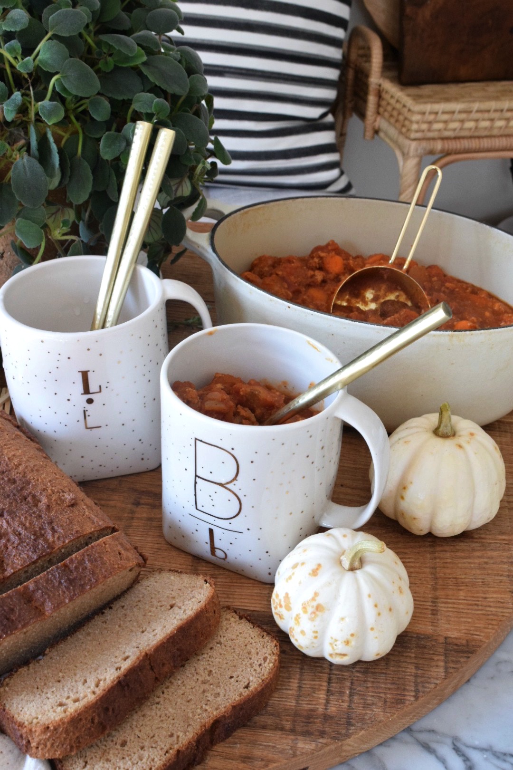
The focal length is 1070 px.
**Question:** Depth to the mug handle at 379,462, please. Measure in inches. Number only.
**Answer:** 22.3

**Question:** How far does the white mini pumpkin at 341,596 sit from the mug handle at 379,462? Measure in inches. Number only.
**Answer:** 2.9

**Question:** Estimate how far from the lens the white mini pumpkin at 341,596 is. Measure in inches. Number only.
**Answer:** 21.2

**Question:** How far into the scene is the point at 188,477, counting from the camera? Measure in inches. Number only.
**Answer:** 22.3

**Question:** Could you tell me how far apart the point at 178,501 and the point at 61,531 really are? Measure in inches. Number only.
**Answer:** 2.7

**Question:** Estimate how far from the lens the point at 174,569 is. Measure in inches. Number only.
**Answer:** 23.5

